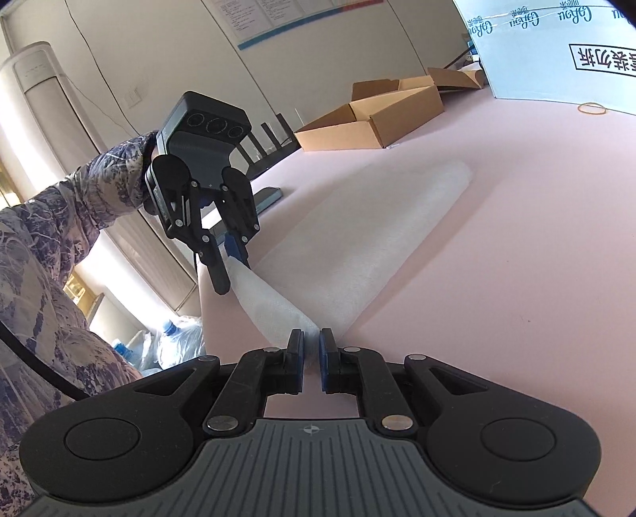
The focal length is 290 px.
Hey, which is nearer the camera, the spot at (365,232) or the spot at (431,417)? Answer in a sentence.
The spot at (431,417) is closest.
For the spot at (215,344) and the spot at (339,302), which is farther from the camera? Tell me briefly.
Probably the spot at (215,344).
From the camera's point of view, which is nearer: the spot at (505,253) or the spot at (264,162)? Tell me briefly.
The spot at (505,253).
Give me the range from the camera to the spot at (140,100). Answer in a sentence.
I'd estimate 1214 mm.
